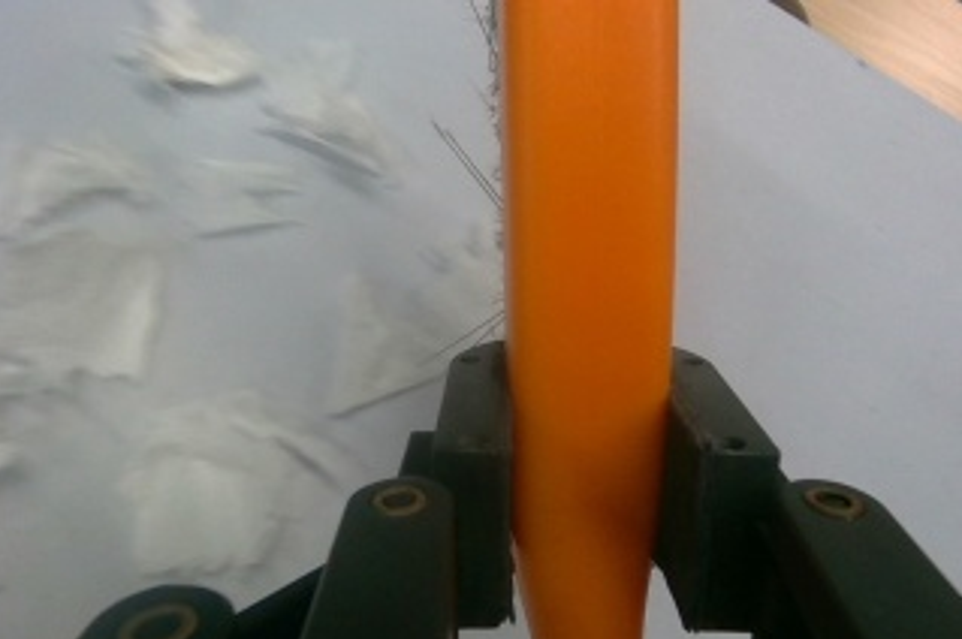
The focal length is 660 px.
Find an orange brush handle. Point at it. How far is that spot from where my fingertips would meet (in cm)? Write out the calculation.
Where the fingertips would meet: pixel (569, 399), depth ≈ 11.2 cm
Orange brush handle: pixel (592, 49), depth ≈ 7.5 cm
Forward = object depth - fingertip depth = 7.5 - 11.2 = -3.7 cm
Right of the fingertips ≈ 0.0 cm
Down from the fingertips ≈ -4.2 cm
Straight-line distance = √(forward² + right² + down²) = √((-3.7)² + 0.0² + (-4.2)²) = 5.6 cm
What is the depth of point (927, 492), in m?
0.212
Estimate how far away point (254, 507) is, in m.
0.186
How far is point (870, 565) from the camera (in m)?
0.061
